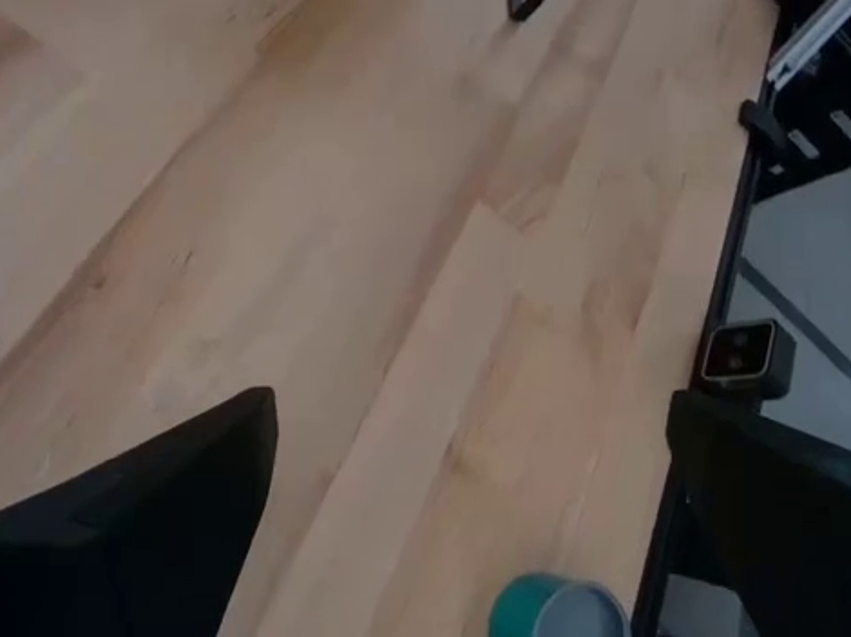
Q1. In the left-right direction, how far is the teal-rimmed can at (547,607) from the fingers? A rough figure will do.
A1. 2 in to the right.

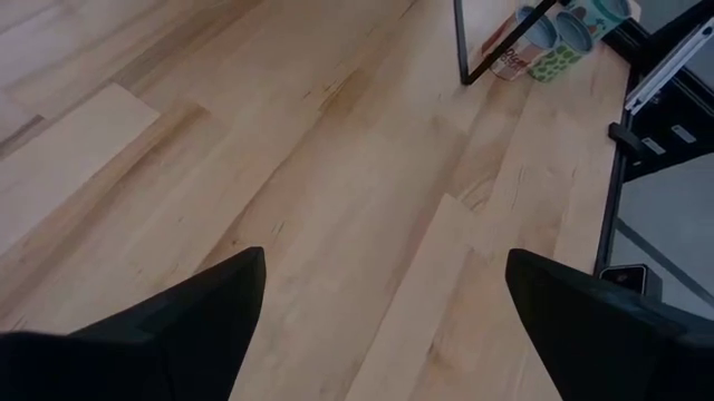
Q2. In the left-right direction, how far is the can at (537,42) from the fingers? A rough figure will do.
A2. 7 in to the right.

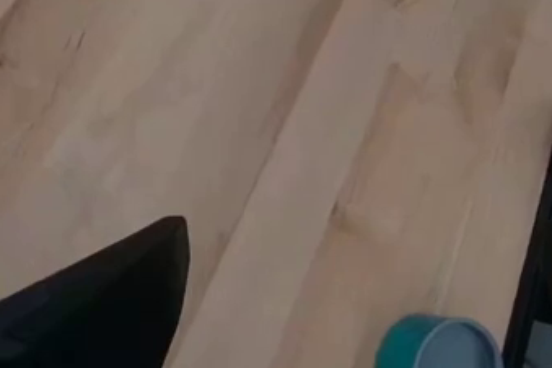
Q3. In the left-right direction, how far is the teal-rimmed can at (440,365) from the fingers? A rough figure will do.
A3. 2 in to the right.

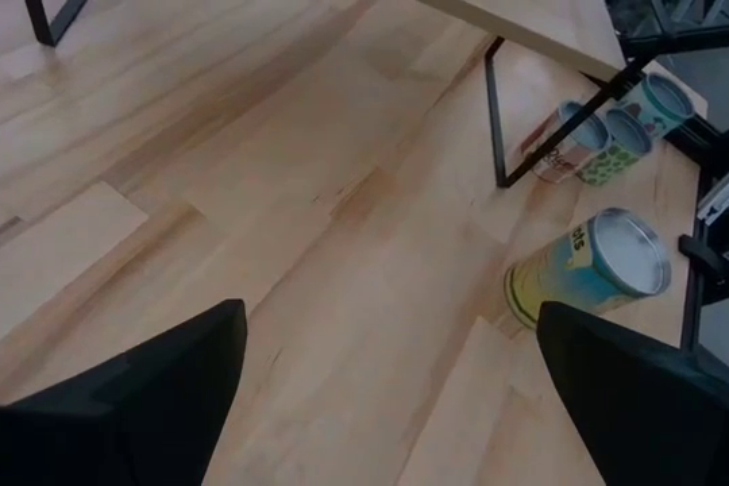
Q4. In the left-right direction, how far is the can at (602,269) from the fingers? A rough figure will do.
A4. 6 in to the right.

